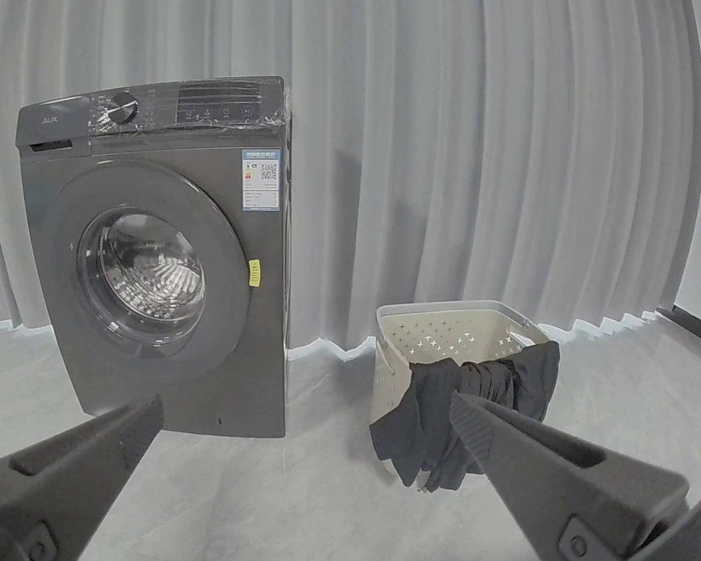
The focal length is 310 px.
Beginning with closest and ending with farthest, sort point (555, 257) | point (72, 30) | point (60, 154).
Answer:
point (60, 154), point (72, 30), point (555, 257)

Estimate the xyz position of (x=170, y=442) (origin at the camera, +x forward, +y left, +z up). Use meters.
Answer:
(0.695, 0.462, -0.450)

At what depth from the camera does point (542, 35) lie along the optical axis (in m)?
0.829

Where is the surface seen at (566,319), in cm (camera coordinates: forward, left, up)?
(132.2, -101.4, -19.7)

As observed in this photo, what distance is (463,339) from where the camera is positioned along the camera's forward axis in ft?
2.865

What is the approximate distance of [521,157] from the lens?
100.3 cm

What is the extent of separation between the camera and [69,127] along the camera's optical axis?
0.393 m

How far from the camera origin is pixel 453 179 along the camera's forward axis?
102.3 cm

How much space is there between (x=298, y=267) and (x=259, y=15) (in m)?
0.844

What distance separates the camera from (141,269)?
660 mm

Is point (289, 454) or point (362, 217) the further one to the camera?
point (362, 217)

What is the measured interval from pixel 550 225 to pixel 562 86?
0.541 m

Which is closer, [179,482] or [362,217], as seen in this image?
[179,482]

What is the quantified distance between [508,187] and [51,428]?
169.1 centimetres

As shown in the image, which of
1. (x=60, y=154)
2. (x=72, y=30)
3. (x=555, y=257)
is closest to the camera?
(x=60, y=154)

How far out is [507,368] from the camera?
59.9 centimetres

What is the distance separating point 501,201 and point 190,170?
1.048m

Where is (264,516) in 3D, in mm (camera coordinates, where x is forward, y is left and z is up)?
(571, 165, -523)

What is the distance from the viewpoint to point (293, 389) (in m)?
0.975

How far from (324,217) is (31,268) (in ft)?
4.108

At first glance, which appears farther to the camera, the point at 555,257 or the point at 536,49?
the point at 555,257

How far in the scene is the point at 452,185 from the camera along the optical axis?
103.1 centimetres

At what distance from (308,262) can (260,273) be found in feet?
1.565
